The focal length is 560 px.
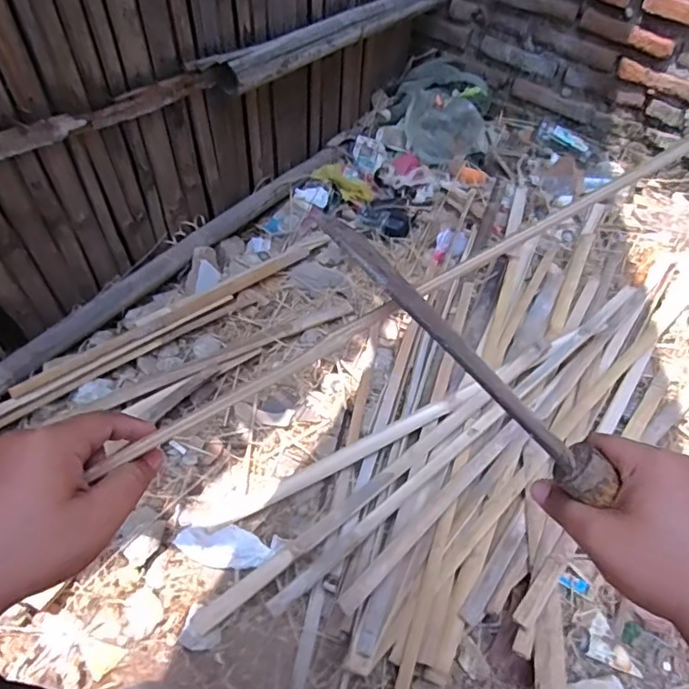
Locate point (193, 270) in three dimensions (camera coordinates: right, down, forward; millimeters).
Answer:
(-280, -137, 1030)

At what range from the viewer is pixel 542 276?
1092mm

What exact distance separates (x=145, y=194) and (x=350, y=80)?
622 millimetres

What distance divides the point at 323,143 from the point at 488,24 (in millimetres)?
536

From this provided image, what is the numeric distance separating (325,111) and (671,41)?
0.758 m

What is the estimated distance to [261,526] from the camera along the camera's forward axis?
81.0 centimetres

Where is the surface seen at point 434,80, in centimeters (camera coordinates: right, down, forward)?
(23.5, -68.7, 144.8)

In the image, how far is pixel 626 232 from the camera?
1.229m

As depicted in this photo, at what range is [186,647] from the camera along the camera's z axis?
696mm

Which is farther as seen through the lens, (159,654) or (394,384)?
(394,384)

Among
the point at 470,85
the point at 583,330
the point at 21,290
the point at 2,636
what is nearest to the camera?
the point at 2,636

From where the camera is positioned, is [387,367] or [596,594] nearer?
[596,594]

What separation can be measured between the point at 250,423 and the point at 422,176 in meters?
0.746

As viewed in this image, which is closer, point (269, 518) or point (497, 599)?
point (497, 599)

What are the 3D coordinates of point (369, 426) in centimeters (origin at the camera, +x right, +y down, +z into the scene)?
(4.0, 13.1, 88.6)

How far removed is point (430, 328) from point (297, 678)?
56.6cm

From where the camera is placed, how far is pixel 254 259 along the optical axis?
3.608 ft

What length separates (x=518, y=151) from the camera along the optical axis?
137.8 cm

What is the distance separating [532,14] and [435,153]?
0.394 m

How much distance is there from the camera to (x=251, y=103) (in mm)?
1081

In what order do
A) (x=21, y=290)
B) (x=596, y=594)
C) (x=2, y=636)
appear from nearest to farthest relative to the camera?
(x=2, y=636), (x=596, y=594), (x=21, y=290)

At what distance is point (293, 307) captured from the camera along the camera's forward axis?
1011mm

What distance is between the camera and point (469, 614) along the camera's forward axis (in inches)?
28.13
